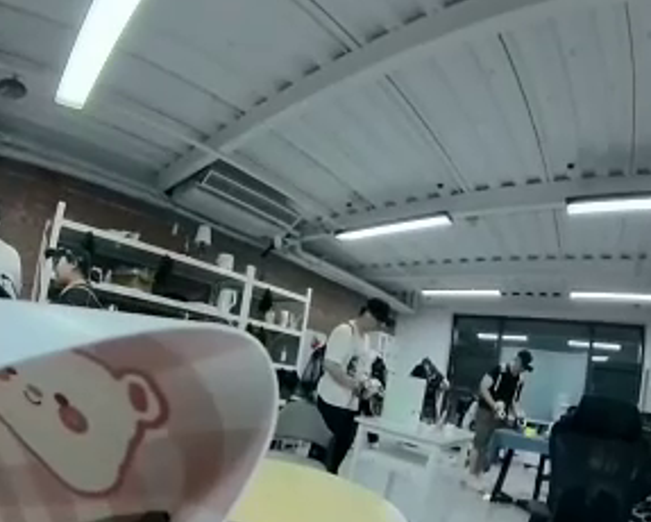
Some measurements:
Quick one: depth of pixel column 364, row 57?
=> Roughly 204 cm from the viewpoint.
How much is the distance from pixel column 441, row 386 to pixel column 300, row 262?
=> I get 283 cm.
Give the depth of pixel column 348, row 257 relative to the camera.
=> Close to 589 cm.
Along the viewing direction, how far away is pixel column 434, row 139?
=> 291 cm from the camera.
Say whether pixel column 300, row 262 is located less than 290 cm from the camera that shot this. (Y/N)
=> N
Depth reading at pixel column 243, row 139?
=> Depth: 268 cm.
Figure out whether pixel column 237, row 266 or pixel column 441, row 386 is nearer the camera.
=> That would be pixel column 237, row 266.
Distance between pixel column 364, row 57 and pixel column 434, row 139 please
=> Estimated: 108 cm.
